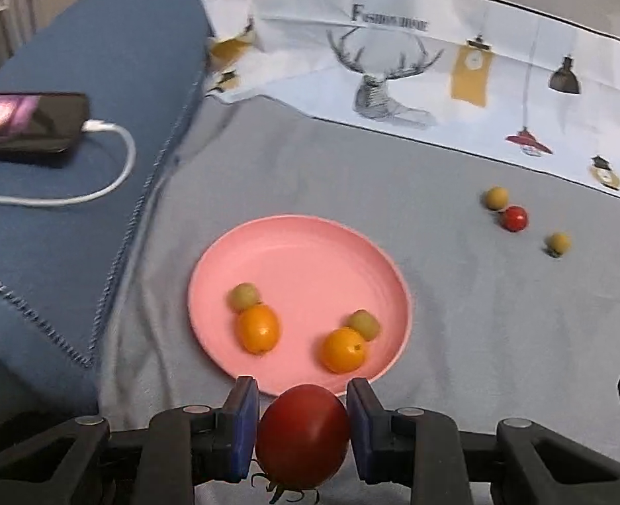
Query: I need the actual distance from the spot at (x=441, y=250) to the spot at (x=30, y=461), not the on-screen one. Round it. Tell me briefly.
Result: Approximately 50 cm.
Query: How far from the spot at (x=87, y=254) is the spot at (x=602, y=275)? Round it. Tell me briefly.
Result: Roughly 57 cm in a straight line.
Query: closer to camera: the spot at (x=602, y=275) or the spot at (x=30, y=461)? Tell me briefly.
Result: Going with the spot at (x=30, y=461).
Query: Out of the spot at (x=102, y=38) and the spot at (x=87, y=254), which is closer in? Tell me briefly.
Result: The spot at (x=87, y=254) is in front.
Query: Depth estimate for the spot at (x=230, y=321), please. Round it. Tell me briefly.
Result: It's roughly 43 cm from the lens.
Query: Does the camera see the spot at (x=356, y=19) at a greater distance than the spot at (x=441, y=250)? Write 1 for yes and 0 for no.
Result: 1
